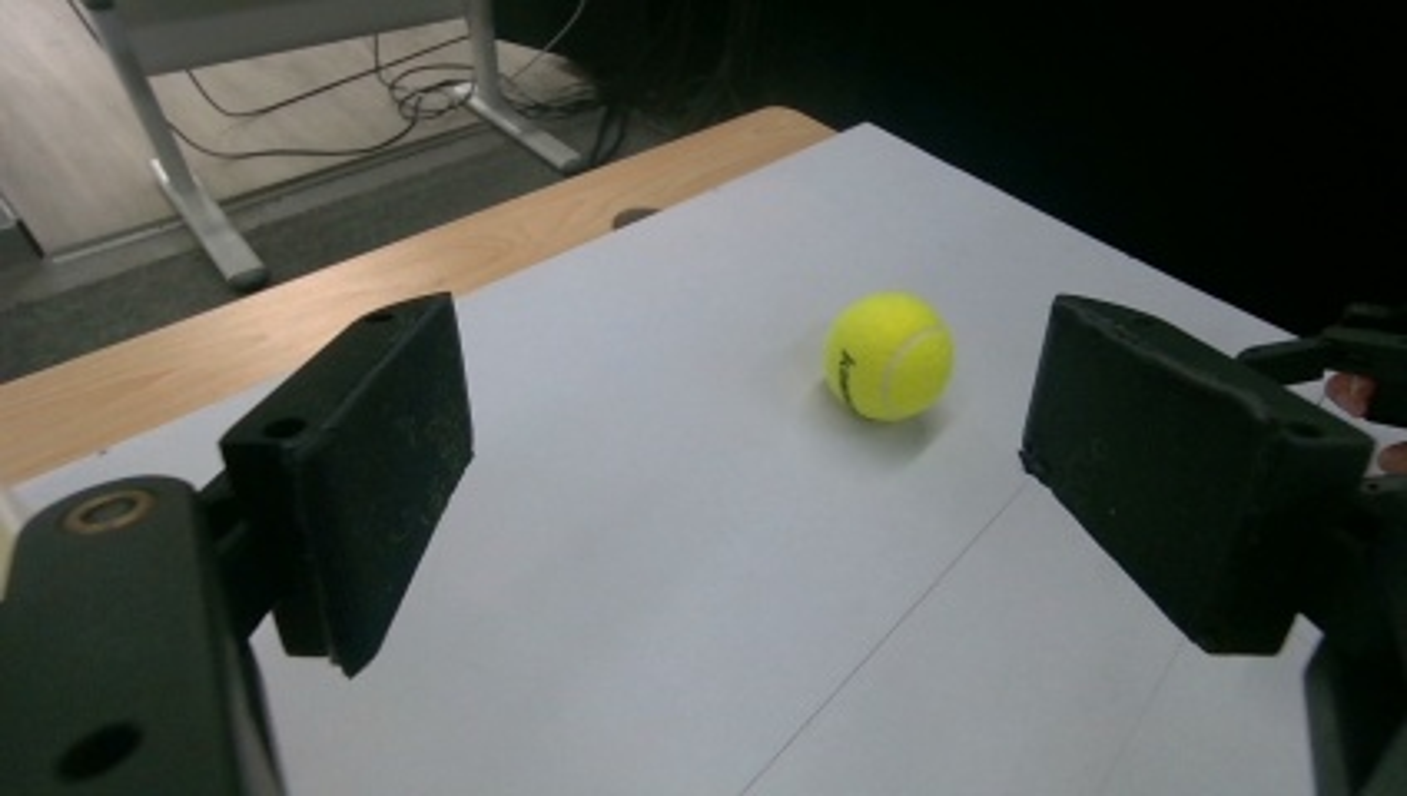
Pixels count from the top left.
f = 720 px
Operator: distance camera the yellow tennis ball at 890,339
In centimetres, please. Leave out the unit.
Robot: 35.2
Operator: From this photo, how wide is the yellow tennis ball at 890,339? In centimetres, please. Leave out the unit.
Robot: 6.2
